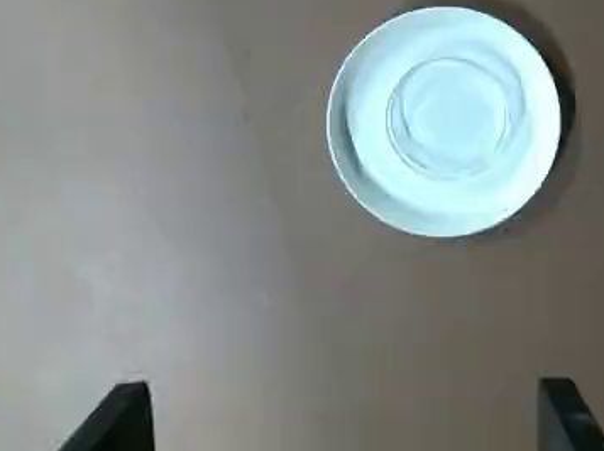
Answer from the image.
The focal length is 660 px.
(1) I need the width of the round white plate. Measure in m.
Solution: 0.187 m
